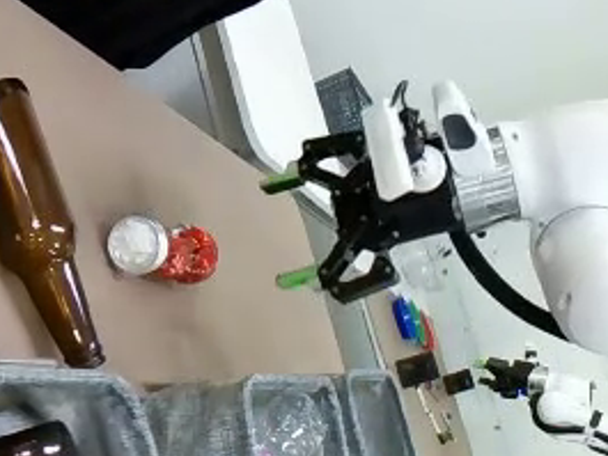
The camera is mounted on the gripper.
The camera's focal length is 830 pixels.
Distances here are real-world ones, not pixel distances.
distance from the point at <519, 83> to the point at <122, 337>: 318.5 cm.
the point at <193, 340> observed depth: 76.2 cm.
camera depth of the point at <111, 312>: 63.4 cm.
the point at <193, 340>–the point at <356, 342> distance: 130.0 cm.
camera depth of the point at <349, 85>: 223.4 cm.
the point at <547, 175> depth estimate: 65.1 cm.
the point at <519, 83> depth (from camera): 354.2 cm.
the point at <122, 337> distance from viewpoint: 63.5 cm.
